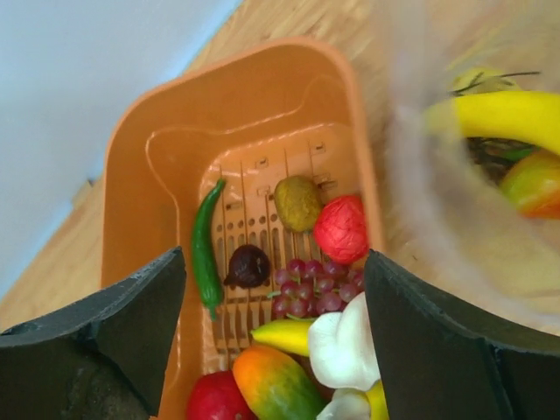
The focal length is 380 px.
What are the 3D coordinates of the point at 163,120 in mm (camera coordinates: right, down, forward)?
(-131, -100, 424)

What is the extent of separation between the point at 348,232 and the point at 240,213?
174 millimetres

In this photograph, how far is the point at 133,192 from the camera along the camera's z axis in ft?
1.380

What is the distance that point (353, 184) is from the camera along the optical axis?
16.88 inches

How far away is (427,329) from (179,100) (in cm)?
37.0

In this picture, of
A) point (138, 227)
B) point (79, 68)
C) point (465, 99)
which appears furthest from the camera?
point (79, 68)

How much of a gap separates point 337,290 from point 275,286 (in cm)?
9.1

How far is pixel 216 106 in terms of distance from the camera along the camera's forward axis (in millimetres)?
416

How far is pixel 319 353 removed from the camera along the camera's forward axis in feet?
1.098

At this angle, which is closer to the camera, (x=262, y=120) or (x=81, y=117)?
(x=262, y=120)

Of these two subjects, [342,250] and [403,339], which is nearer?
[403,339]

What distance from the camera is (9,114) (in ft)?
1.711

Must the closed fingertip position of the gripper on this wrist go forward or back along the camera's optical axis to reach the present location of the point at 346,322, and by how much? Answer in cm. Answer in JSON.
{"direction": "forward", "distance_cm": 18.2}

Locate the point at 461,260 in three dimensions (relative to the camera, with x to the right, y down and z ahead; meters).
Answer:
(0.184, 0.051, 0.383)

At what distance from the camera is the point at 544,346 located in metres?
0.062

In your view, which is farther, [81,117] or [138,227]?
[81,117]

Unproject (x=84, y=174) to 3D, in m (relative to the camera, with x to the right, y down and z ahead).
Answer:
(-0.347, -0.063, 0.665)

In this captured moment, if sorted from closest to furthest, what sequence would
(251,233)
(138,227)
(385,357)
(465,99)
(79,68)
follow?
1. (385,357)
2. (465,99)
3. (138,227)
4. (251,233)
5. (79,68)

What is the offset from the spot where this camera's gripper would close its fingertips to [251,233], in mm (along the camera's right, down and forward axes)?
(-34, 10, 327)

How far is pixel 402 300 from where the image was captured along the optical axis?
104 mm

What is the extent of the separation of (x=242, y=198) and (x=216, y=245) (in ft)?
0.232

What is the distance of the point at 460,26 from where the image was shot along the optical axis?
43.6cm

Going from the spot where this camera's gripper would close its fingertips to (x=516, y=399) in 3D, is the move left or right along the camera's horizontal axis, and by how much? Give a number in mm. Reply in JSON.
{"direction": "right", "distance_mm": 39}

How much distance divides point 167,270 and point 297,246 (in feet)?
1.077

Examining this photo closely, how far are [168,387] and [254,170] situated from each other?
271 mm

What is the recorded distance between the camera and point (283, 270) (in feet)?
1.366

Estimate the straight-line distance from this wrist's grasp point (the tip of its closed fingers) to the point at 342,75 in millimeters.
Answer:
199
